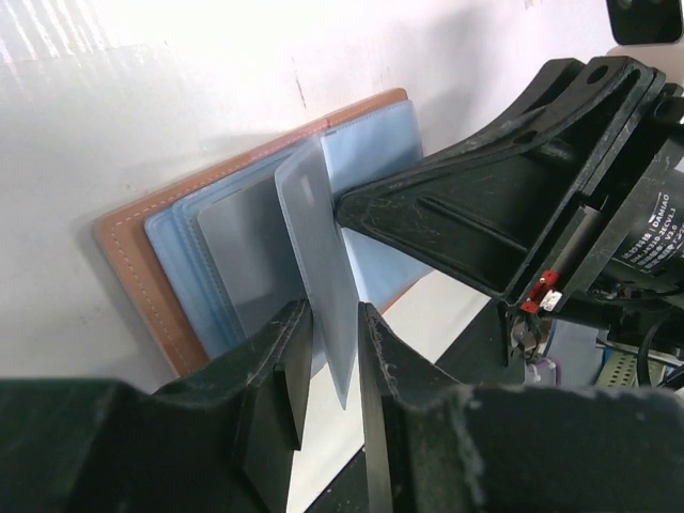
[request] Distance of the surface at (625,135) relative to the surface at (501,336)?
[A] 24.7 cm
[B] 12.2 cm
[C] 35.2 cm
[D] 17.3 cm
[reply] [A] 24.7 cm
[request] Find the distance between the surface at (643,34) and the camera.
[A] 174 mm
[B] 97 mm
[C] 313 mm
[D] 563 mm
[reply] [A] 174 mm
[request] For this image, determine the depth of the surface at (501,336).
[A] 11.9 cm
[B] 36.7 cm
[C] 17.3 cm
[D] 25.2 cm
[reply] [B] 36.7 cm
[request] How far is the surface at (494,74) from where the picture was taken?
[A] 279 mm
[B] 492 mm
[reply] [A] 279 mm
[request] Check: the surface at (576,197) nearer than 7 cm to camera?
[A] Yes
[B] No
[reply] [B] No
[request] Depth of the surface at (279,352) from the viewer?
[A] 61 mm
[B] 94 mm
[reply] [B] 94 mm
